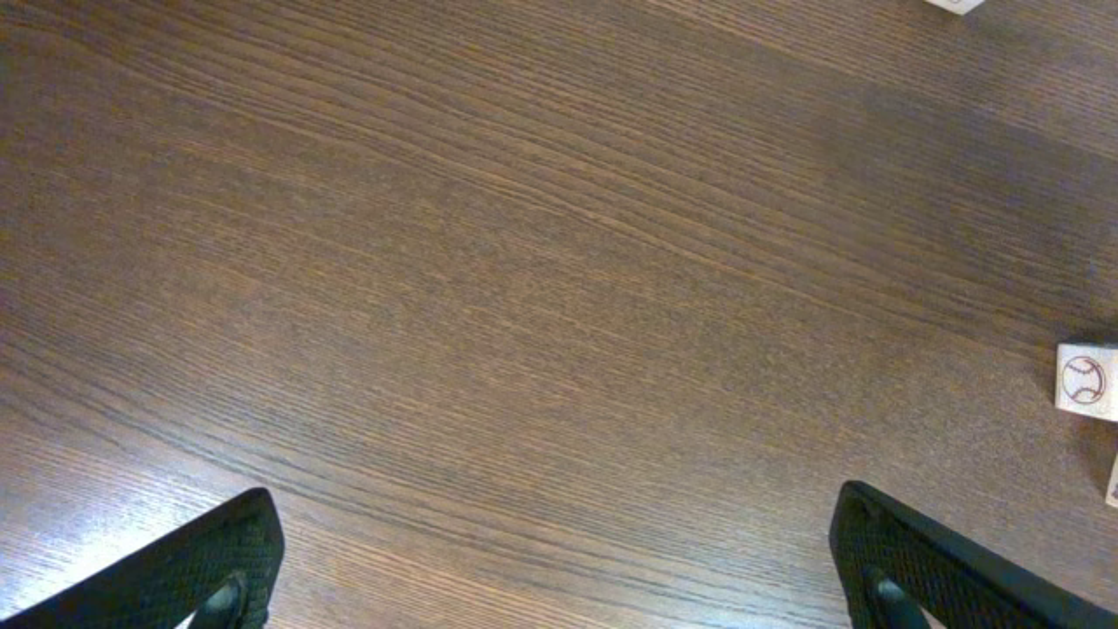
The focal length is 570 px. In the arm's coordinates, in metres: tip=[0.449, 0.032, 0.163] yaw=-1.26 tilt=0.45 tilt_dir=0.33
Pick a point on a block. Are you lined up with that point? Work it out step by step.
Block: at (1085, 360)
Going straight down, the gripper lands at: (561, 386)
Error right in the picture ≈ 0.231 m
Error up in the picture ≈ 0.017 m
Picture right, in the arm's axes = (cos(yaw), sin(yaw)) = (cos(-1.26), sin(-1.26)) = (0.306, -0.952)
Picture up, in the arm's axes = (-sin(yaw), cos(yaw)) = (0.952, 0.306)
Move = error right × picture right + error up × picture up = 0.231 × (0.306, -0.952) + 0.017 × (0.952, 0.306) = (0.087, -0.215) m
Goal = tip + move = (0.449, 0.032) + (0.087, -0.215) = (0.536, -0.183) m
Distance to move = √(0.087² + (-0.215)²) = 0.232 m
Lined up (within 0.02 m)? 0.232 ≥ 0.02, so no
